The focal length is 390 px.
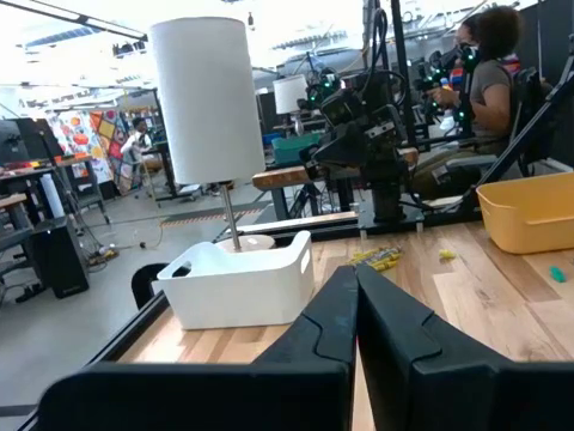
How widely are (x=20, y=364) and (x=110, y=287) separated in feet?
3.26

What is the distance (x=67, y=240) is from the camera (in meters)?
3.34

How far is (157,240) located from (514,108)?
3.82m

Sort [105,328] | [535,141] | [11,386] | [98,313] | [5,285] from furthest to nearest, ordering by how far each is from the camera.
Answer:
[5,285] → [98,313] → [105,328] → [11,386] → [535,141]

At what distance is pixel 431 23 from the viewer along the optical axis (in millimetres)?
4104

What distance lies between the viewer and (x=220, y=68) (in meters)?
0.60

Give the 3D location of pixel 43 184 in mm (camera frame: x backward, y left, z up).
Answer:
(-4035, 2394, 300)

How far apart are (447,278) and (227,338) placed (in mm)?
308

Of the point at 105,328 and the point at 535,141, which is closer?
the point at 535,141

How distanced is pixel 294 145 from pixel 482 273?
165.7 centimetres

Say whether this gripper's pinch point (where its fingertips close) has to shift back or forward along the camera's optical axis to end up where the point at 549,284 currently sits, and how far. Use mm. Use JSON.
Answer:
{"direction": "forward", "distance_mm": 340}

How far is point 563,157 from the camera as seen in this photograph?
725mm

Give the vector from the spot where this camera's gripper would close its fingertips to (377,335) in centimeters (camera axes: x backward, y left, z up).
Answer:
(3.0, 0.1, -0.5)

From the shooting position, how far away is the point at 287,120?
2674mm

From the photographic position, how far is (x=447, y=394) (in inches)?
1.82

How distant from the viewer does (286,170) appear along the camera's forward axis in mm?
1867

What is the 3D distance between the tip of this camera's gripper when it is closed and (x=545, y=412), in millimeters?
74

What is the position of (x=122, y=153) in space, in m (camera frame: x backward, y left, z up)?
(-5.404, 2.190, 0.825)

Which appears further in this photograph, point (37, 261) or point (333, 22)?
point (333, 22)

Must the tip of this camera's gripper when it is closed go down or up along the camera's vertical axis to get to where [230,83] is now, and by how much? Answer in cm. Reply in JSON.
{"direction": "up", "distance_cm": 22.5}

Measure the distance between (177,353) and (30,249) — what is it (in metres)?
3.40

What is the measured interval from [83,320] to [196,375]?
3248mm

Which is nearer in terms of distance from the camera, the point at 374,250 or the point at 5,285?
the point at 374,250

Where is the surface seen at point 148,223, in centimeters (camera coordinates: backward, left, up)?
(-523.4, 178.9, -10.3)

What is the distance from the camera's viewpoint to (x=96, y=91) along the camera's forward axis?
5271mm

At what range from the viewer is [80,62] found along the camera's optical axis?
5096 mm

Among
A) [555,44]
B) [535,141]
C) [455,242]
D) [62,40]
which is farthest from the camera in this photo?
[62,40]
